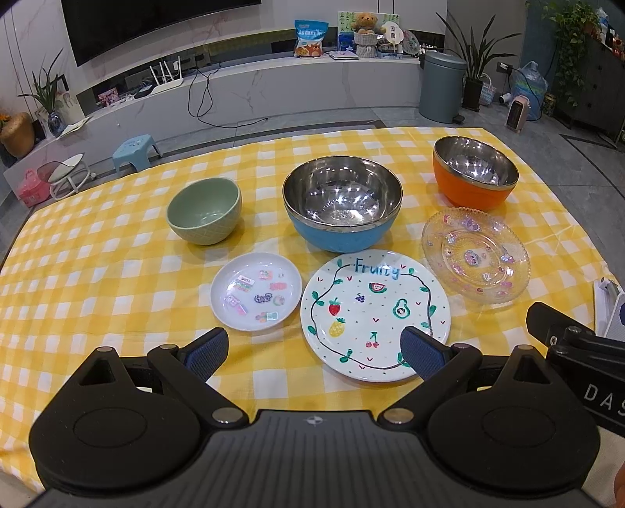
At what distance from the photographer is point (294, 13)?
1273 millimetres

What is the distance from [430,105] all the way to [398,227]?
1.481 metres

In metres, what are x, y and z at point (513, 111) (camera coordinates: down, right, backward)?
(-0.955, 1.265, -1.382)

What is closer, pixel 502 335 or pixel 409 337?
pixel 409 337

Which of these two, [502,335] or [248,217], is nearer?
[502,335]

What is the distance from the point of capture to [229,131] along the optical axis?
4.869ft

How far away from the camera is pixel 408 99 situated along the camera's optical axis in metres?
1.551

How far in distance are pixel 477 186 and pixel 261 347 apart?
314mm

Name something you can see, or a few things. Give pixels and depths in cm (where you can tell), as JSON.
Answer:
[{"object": "large blue steel-lined bowl", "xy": [341, 203], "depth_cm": 35.2}, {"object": "green ceramic bowl", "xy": [204, 210], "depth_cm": 37.8}, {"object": "small white sticker plate", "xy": [256, 295], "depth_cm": 31.2}, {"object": "orange steel-lined bowl", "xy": [474, 170], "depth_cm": 38.1}, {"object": "blue stool", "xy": [134, 151], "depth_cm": 117.1}, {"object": "clear glass plate", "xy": [475, 261]}]

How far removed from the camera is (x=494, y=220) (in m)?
0.355

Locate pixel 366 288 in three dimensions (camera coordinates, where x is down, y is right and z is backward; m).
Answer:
(0.030, 0.054, -0.307)

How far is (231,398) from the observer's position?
24.3 centimetres

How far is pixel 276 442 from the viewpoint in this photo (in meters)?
0.051

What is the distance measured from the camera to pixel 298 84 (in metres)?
1.433

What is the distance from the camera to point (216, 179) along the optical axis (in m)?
0.370

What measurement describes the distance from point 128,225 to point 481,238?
0.534 m

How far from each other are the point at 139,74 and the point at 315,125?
1.219 metres

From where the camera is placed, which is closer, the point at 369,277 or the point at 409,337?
the point at 409,337
